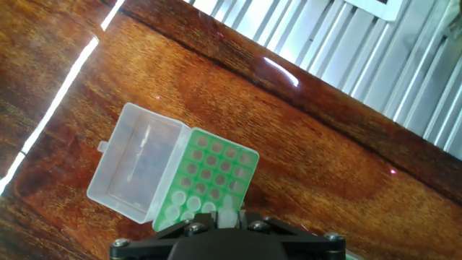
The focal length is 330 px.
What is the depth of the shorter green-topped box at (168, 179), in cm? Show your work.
Actual span ≈ 11.5 cm
Opposite edges: (152, 220), (189, 127)
Span in pixels = √((189 - 152)² + (220 - 127)²) = 100 px
Depth = focal length × actual span / span in pixels = 330 × 11.5 / 100 = 38.0 cm
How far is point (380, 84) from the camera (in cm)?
54.5
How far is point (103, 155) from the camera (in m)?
0.410
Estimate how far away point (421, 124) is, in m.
0.545
